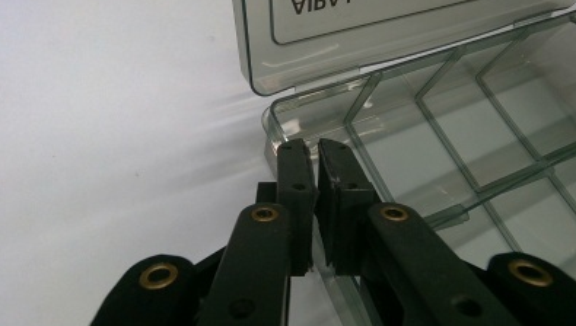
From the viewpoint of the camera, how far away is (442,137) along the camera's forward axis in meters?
0.176

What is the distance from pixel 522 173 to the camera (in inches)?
6.86

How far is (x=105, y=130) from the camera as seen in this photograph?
149mm

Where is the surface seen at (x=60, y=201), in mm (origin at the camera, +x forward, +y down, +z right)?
(134, 16, -96)

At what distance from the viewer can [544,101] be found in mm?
198

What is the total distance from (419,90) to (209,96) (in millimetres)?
114

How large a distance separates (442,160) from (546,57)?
0.108 m

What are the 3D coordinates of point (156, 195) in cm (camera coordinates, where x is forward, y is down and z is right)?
(14.1, 1.5, -5.9)

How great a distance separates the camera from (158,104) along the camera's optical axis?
0.158 meters

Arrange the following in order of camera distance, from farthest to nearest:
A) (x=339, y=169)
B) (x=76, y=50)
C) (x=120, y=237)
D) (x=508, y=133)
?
1. (x=508, y=133)
2. (x=76, y=50)
3. (x=120, y=237)
4. (x=339, y=169)

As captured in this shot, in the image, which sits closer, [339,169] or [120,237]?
[339,169]

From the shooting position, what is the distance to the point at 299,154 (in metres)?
0.101

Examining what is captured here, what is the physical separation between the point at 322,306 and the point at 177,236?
0.228 ft

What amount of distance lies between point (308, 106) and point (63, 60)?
0.127m

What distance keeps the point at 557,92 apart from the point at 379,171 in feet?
0.468

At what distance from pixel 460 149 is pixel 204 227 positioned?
14.2 centimetres

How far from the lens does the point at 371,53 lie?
134 millimetres

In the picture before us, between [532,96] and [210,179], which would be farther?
[532,96]

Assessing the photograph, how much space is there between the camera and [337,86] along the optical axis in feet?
0.418

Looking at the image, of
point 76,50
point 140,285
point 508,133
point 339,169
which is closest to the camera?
point 140,285

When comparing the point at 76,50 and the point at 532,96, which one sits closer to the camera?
the point at 76,50

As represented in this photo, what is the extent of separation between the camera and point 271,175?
0.153m

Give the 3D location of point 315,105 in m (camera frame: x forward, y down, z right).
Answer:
(0.136, -0.025, 0.012)
